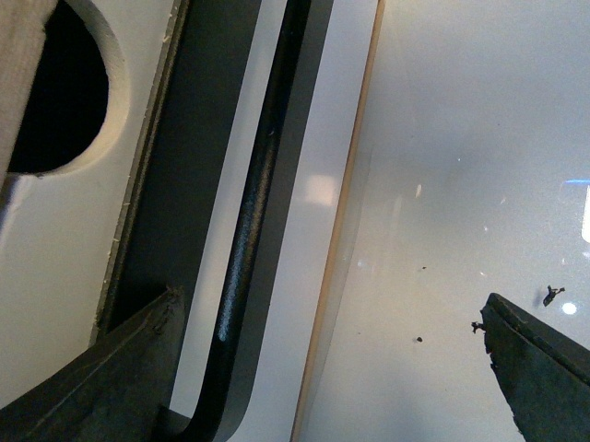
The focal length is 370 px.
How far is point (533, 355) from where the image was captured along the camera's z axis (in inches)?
3.14

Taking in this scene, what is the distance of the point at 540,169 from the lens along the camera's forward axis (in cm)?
21.6

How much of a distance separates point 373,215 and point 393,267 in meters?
0.038

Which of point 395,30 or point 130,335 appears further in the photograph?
point 395,30

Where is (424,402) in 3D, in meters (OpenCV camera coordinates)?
(0.078, 0.107, 0.220)

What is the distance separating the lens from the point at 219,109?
0.353ft

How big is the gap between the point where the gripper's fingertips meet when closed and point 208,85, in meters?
0.069

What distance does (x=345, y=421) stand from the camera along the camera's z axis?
239mm

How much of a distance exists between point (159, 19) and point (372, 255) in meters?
0.196

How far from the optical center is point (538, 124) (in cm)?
22.1

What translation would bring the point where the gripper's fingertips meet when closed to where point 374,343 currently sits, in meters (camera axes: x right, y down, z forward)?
(0.043, 0.055, 0.137)

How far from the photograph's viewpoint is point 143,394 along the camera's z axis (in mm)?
80

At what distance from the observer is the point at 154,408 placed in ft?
0.281

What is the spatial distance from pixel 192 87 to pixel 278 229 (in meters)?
0.044

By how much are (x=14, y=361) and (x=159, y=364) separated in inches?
1.13

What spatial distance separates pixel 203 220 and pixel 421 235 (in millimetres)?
170

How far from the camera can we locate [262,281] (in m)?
0.090

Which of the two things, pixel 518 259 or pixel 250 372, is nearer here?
pixel 250 372

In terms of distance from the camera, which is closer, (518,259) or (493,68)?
(518,259)

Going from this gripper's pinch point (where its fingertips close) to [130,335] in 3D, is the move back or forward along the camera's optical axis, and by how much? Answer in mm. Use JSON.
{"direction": "back", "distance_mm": 25}

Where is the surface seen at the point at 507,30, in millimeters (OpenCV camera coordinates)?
(140, -129, 239)

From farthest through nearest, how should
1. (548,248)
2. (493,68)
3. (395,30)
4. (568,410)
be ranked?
(395,30) → (493,68) → (548,248) → (568,410)

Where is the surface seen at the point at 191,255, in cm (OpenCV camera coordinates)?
(-3.0, 0.8, 10.7)

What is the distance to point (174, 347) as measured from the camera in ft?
0.308

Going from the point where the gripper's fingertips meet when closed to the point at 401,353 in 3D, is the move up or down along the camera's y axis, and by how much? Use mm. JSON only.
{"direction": "down", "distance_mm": 59}

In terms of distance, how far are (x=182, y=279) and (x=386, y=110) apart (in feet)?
0.692

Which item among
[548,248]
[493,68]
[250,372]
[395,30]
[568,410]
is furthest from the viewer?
[395,30]
